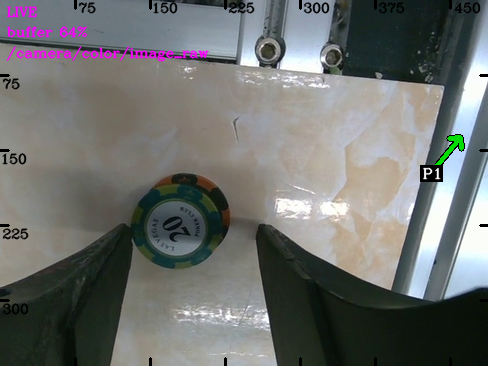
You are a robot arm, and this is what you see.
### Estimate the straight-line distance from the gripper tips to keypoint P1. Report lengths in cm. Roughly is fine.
It's 12 cm.

